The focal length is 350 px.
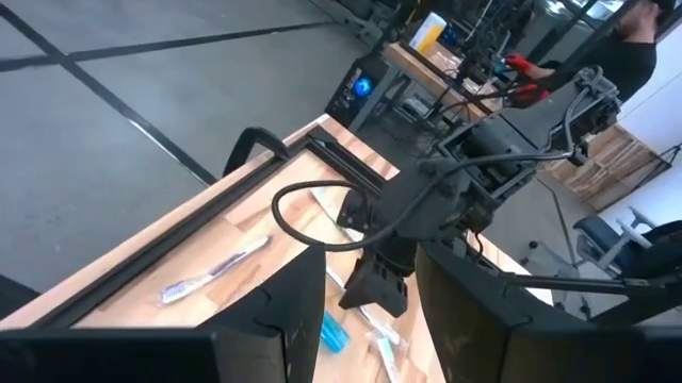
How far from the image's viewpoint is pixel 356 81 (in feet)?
8.233

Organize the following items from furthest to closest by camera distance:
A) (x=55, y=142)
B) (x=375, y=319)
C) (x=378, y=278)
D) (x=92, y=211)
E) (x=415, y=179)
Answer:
(x=55, y=142) > (x=92, y=211) > (x=375, y=319) > (x=378, y=278) > (x=415, y=179)

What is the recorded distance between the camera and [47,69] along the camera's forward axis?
5.351 feet

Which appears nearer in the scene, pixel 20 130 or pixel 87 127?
pixel 20 130

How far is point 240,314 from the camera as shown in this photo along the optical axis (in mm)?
62

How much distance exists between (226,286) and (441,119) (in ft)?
10.495

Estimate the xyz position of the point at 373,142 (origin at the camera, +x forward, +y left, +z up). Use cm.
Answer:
(243.8, -21.4, 37.2)

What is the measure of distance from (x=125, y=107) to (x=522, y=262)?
2.886 m

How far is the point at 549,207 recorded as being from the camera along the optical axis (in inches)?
154.54

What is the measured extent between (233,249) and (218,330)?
48.7cm

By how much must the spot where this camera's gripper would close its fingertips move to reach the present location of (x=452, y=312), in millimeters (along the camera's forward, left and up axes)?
(-30, -15, -8)

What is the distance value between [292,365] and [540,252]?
10.906 ft

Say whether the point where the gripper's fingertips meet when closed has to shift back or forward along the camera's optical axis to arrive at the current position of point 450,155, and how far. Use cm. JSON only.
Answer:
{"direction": "forward", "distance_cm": 22.4}

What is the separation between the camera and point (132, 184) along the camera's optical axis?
1.461 metres

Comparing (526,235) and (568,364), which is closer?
(568,364)

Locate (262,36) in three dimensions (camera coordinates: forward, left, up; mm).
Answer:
(3108, 728, 1433)

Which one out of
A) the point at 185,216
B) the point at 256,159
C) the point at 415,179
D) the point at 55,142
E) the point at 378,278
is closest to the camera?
the point at 415,179

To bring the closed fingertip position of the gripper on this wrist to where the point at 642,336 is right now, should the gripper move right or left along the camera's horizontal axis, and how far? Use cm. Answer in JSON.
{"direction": "right", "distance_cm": 2.1}

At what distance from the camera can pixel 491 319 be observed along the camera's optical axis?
0.063 meters

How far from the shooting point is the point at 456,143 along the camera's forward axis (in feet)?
1.147

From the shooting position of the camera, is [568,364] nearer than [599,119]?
Yes

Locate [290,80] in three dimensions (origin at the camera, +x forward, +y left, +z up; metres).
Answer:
(2.820, 0.432, 0.938)

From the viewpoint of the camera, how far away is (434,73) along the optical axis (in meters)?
1.852

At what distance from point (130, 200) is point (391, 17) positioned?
13.312 feet

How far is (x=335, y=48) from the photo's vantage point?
3.871m

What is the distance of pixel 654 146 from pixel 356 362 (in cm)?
538.4

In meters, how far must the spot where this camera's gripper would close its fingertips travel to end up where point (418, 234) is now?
0.201
